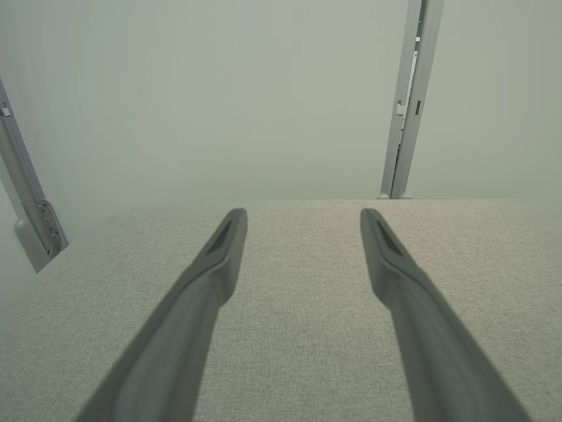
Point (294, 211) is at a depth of 467 mm.
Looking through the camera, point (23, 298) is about 337 mm away.
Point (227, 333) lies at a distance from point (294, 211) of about 239 mm.
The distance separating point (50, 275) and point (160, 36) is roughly 538 mm.
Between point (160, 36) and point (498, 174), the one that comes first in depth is point (160, 36).
